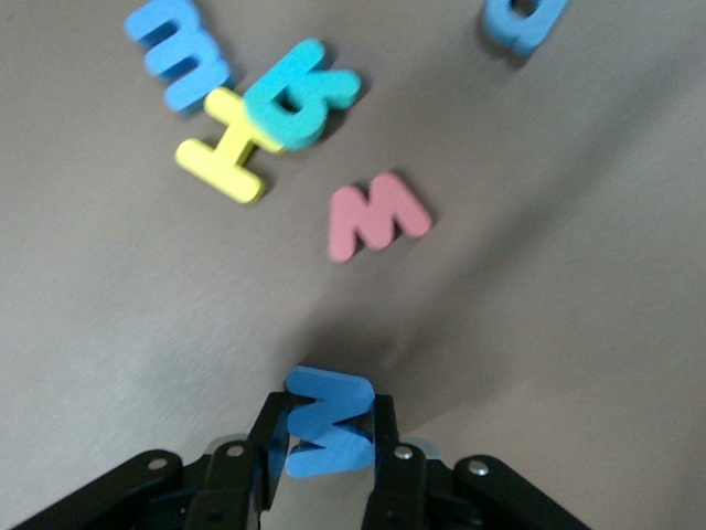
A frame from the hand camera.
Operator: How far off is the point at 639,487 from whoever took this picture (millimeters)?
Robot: I'd estimate 157 mm.
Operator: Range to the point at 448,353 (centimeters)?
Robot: The depth is 15.6 cm.
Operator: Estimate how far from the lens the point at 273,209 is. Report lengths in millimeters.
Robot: That's 155 mm.
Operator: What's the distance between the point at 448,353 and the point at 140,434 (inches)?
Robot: The distance is about 4.8 in.
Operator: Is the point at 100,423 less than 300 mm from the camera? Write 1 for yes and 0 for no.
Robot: 1
